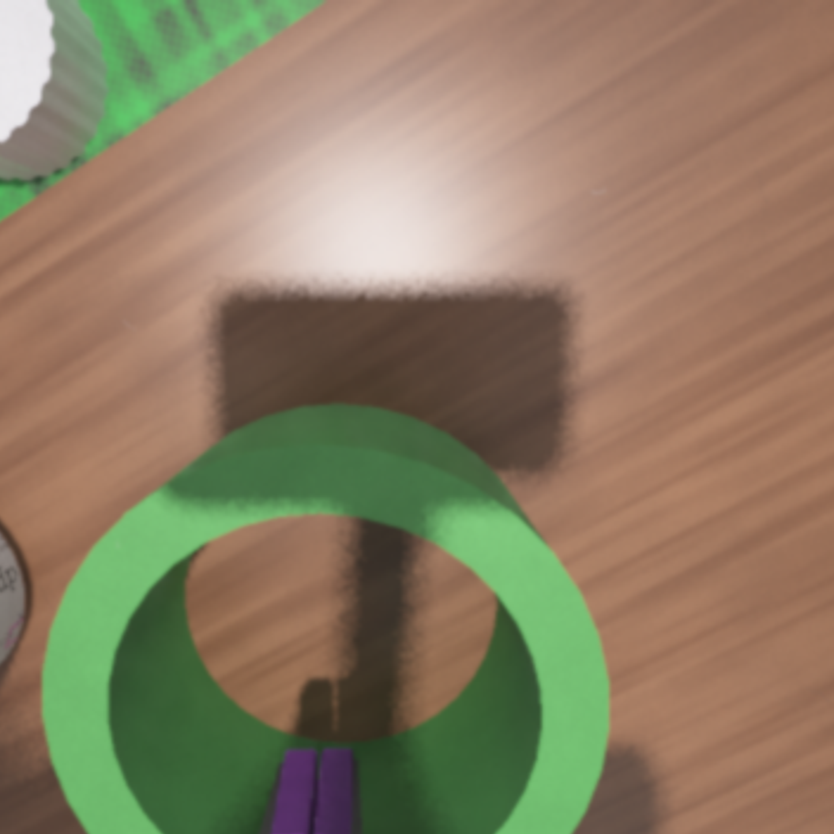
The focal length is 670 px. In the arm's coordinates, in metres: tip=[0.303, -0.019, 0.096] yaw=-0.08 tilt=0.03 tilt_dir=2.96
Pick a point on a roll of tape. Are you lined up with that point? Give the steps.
Roll of tape: pixel (214, 759)
Where the gripper would land: (334, 683)
Offset right in the image ≈ -0.026 m
Offset up in the image ≈ -0.005 m
Image right, in the arm's axes = (cos(yaw), sin(yaw)) = (cos(-0.08), sin(-0.08)) = (0.997, -0.080)
Image up, in the arm's axes = (-sin(yaw), cos(yaw)) = (0.080, 0.997)
Move = offset right * image right + offset up * image up = -0.026 * (0.997, -0.080) + (-0.005) * (0.080, 0.997) = (-0.026, -0.003) m
New position = tip + move = (0.303, -0.019) + (-0.026, -0.003) = (0.277, -0.022) m
Length of the move = sqrt((-0.026)^2 + (-0.003)^2) = 0.026 m
Lined up (within 0.02 m)? 0.026 >= 0.02, so no
